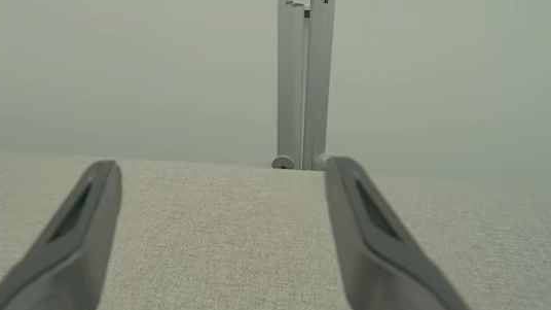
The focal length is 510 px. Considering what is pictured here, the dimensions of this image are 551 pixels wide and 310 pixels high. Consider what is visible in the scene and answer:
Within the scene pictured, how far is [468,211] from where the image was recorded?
1.387 feet

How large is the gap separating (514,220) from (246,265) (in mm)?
212

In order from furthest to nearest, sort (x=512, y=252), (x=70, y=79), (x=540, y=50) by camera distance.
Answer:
(x=70, y=79) → (x=540, y=50) → (x=512, y=252)

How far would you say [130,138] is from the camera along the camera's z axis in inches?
31.58

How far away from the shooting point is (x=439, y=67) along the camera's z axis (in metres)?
0.710

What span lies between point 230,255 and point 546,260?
0.211 meters

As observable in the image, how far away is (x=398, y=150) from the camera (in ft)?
2.526

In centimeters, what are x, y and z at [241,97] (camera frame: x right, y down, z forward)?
(-5.1, -8.5, 75.1)

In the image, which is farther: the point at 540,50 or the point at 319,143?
the point at 319,143

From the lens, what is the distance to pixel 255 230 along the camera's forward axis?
377mm

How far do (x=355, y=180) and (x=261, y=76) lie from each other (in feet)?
2.109

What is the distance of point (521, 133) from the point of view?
73.4cm

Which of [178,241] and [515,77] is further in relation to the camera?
[515,77]

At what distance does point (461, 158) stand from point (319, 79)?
22.9cm

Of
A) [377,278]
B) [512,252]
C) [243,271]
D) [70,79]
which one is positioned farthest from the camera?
[70,79]

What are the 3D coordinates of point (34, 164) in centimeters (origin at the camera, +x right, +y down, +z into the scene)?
(-24.1, 1.0, 48.3)

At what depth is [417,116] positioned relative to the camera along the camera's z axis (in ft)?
2.438

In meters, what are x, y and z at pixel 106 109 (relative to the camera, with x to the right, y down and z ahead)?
(-0.271, -0.072, 0.785)

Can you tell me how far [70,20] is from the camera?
2.382 ft

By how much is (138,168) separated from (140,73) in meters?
0.311

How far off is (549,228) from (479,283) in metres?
0.104

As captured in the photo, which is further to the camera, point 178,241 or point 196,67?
point 196,67

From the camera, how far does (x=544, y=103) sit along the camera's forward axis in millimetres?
712
